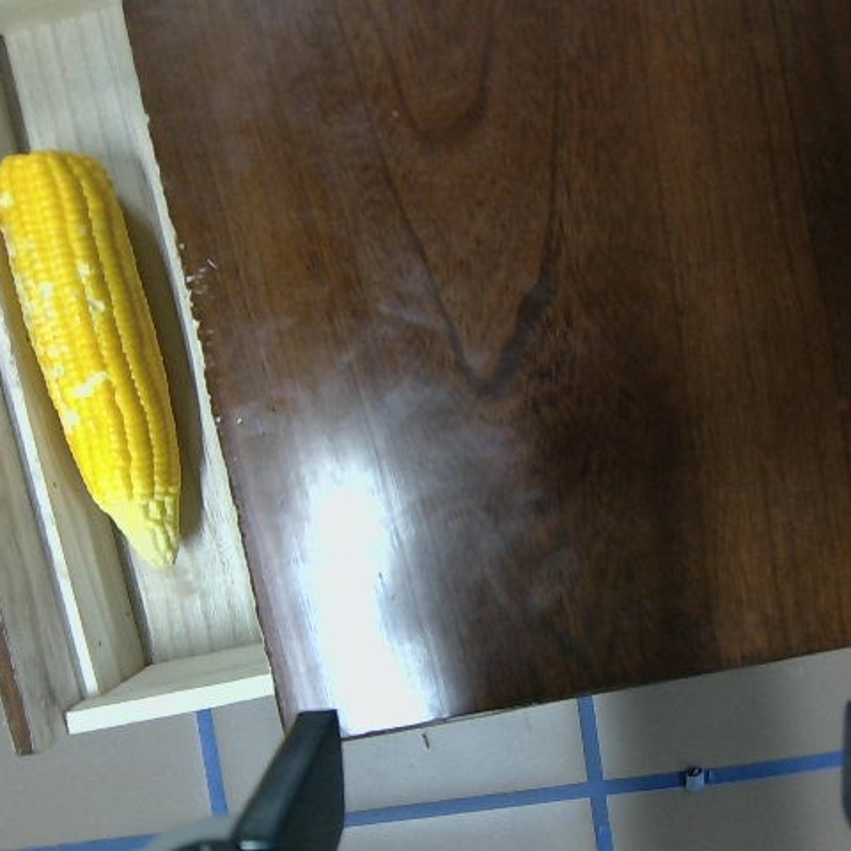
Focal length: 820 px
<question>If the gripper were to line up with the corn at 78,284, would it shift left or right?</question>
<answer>left</answer>
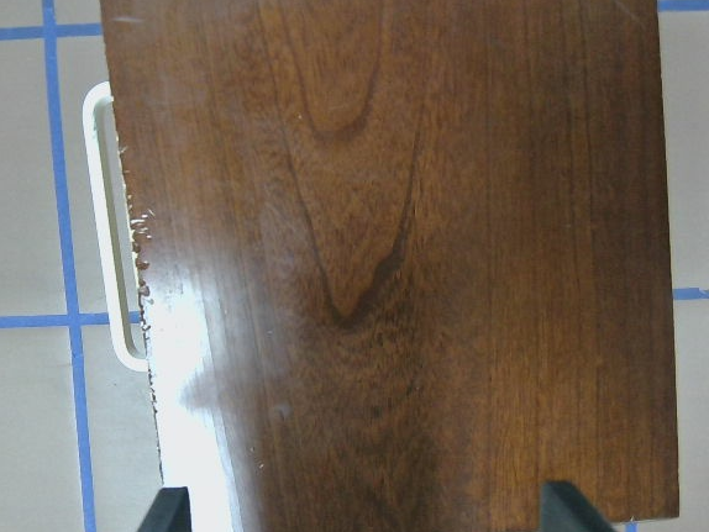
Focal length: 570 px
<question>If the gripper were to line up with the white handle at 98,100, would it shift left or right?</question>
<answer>left</answer>
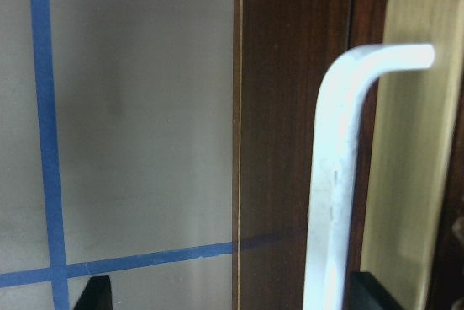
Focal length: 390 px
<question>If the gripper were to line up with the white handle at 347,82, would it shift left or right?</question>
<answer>right</answer>
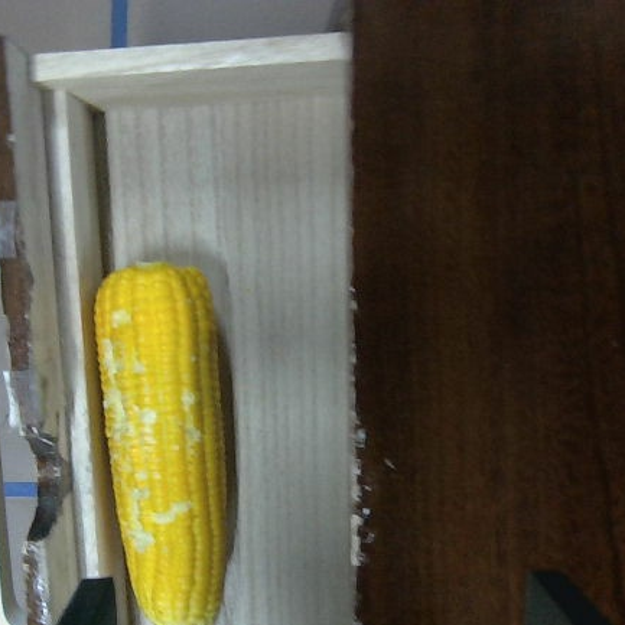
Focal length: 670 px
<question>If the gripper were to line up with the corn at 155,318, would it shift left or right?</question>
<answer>left</answer>
